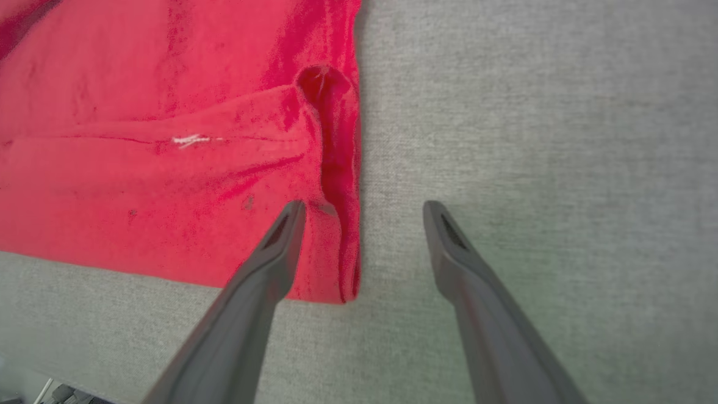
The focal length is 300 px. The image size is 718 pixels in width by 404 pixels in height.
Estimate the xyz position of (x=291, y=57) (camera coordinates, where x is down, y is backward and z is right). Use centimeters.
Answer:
(-6.4, -13.0, -3.0)

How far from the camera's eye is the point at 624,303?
10.1 cm

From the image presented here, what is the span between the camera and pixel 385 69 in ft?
0.41

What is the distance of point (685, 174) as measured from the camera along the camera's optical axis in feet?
0.32

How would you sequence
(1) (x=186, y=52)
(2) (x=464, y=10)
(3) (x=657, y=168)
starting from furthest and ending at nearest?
(1) (x=186, y=52) > (2) (x=464, y=10) > (3) (x=657, y=168)

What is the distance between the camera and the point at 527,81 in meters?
0.11

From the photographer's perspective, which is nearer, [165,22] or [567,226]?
[567,226]

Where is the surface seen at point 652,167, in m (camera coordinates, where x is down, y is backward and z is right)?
(-0.012, -0.101, 0.104)

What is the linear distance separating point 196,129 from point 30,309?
0.16m

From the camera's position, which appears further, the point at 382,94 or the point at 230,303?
the point at 382,94

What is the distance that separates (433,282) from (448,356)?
2.8cm

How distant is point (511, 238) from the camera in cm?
11.1

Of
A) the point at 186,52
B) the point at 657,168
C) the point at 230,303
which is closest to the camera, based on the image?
the point at 230,303

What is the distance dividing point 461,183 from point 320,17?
94 mm

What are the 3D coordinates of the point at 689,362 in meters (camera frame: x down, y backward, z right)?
(0.055, -0.095, 0.113)

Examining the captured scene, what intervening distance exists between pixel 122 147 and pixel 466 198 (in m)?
0.17

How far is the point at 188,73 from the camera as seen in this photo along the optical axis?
0.15m

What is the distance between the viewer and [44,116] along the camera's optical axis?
17.8cm

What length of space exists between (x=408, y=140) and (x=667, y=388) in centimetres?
12.6

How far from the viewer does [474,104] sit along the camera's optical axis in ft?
0.38

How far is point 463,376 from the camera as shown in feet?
0.37

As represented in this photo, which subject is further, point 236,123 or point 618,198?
point 236,123

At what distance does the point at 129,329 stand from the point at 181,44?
5.98 inches
